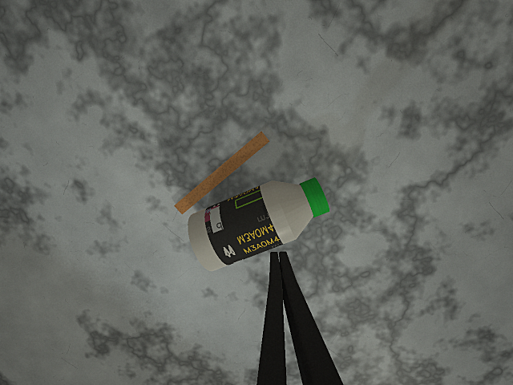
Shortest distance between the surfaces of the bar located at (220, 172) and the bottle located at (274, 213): 11mm
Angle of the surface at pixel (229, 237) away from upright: 81°
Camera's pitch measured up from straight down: 14°
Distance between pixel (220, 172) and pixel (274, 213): 69mm
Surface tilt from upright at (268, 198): 43°
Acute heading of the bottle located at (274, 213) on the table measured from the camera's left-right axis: 24°
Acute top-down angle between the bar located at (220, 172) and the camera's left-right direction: 40°
